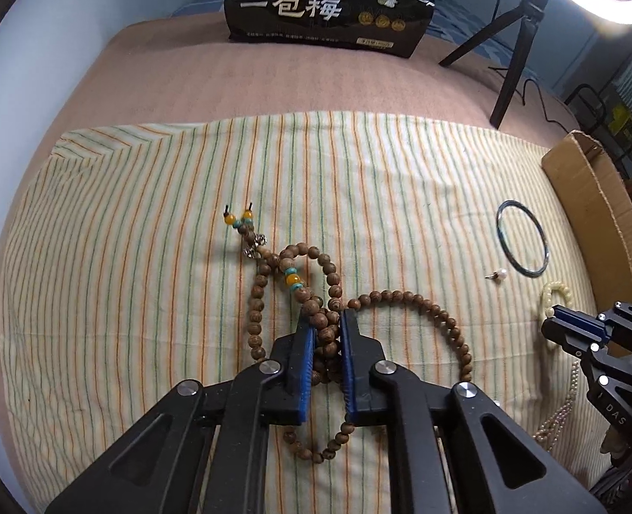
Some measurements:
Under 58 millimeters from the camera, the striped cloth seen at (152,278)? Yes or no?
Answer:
no
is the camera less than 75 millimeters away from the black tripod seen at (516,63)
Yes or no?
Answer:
no
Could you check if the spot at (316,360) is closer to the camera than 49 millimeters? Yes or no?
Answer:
no
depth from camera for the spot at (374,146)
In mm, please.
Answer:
about 177 millimeters
